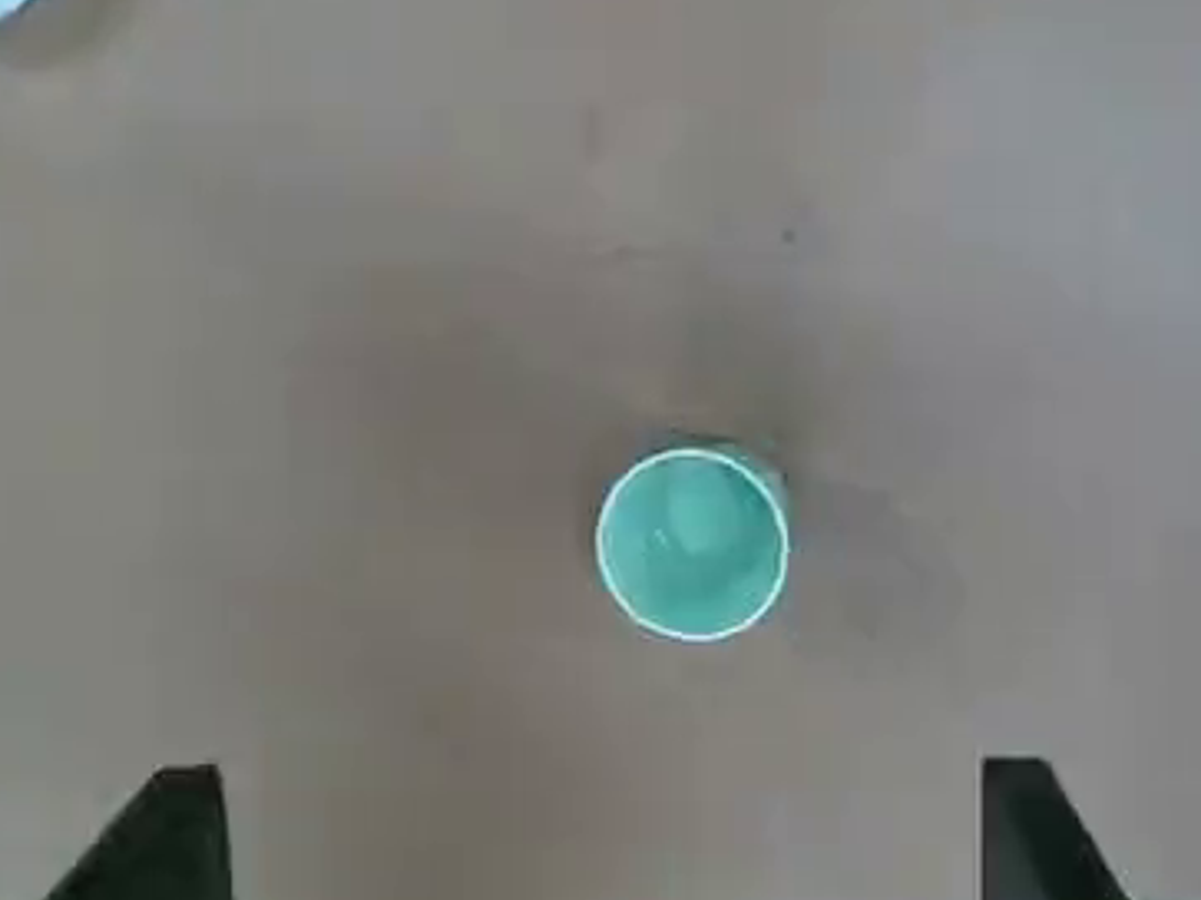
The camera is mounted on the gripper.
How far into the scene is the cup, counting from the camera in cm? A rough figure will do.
57 centimetres
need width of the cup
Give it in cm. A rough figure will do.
8 centimetres
